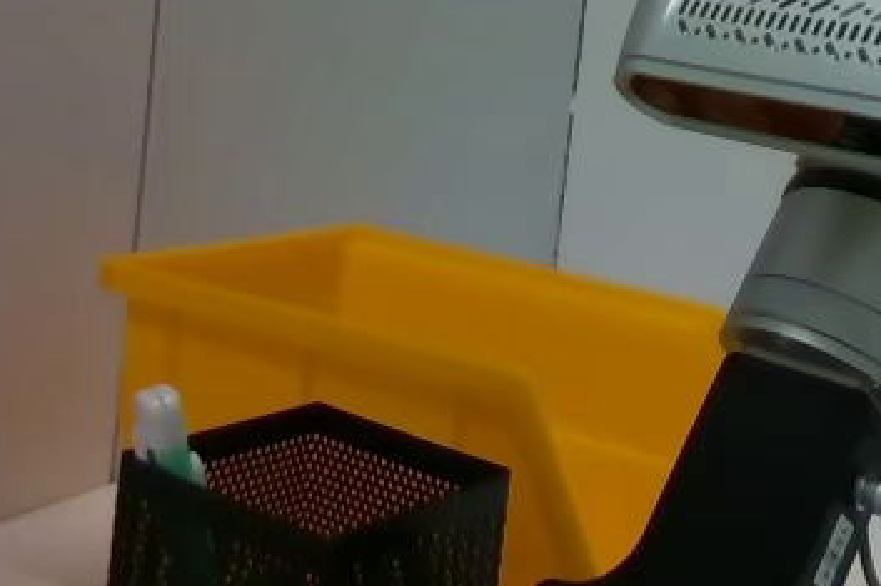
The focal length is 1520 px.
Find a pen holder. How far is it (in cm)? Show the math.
Position in the image: (305, 549)
Opposite edges: (113, 538), (502, 538)
Size in pixels = 502 - 113 = 389 px
True size: about 9.7 cm
Depth = focal length * true size / size in pixels = 1520 * 9.7 / 389 = 37.9 cm
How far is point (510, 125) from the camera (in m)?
0.94
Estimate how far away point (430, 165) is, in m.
0.86
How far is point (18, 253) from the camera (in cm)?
59.4
